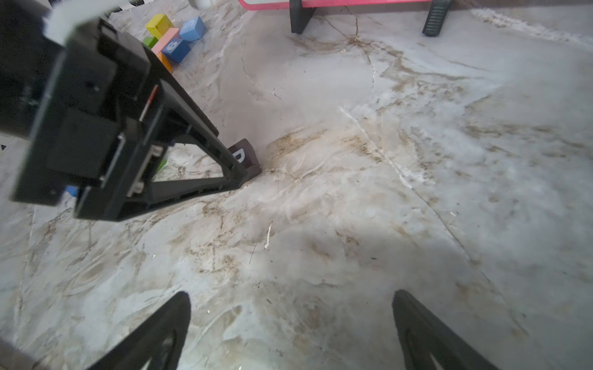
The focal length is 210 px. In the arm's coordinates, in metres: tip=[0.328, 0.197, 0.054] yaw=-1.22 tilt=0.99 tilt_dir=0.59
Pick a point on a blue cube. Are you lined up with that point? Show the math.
Blue cube: at (192, 31)
Going straight down, the gripper lands at: (315, 302)
Gap right in the image ~ -0.166 m
Gap up in the image ~ 0.331 m
Image right, in the arm's axes = (cos(yaw), sin(yaw)) = (cos(-1.22), sin(-1.22)) = (0.344, -0.939)
Image up, in the arm's axes = (-sin(yaw), cos(yaw)) = (0.939, 0.344)
Move = gap right * image right + gap up * image up = -0.166 * (0.344, -0.939) + 0.331 * (0.939, 0.344) = (0.254, 0.270) m
New position = tip + move = (0.328, 0.197) + (0.254, 0.270) = (0.582, 0.467) m
Distance to move = sqrt(0.254**2 + 0.270**2) = 0.371 m
Lined up (within 0.02 m)? 0.371 >= 0.02, so no
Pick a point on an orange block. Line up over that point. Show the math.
Orange block: at (171, 34)
Going straight down, the gripper lands at: (315, 302)
Gap right in the image ~ -0.206 m
Gap up in the image ~ 0.343 m
Image right, in the arm's axes = (cos(yaw), sin(yaw)) = (cos(-1.22), sin(-1.22)) = (0.344, -0.939)
Image up, in the arm's axes = (-sin(yaw), cos(yaw)) = (0.939, 0.344)
Move = gap right * image right + gap up * image up = -0.206 * (0.344, -0.939) + 0.343 * (0.939, 0.344) = (0.251, 0.311) m
New position = tip + move = (0.328, 0.197) + (0.251, 0.311) = (0.579, 0.508) m
Distance to move = sqrt(0.251**2 + 0.311**2) = 0.400 m
Lined up before moving (within 0.02 m)? 0.400 >= 0.02, so no
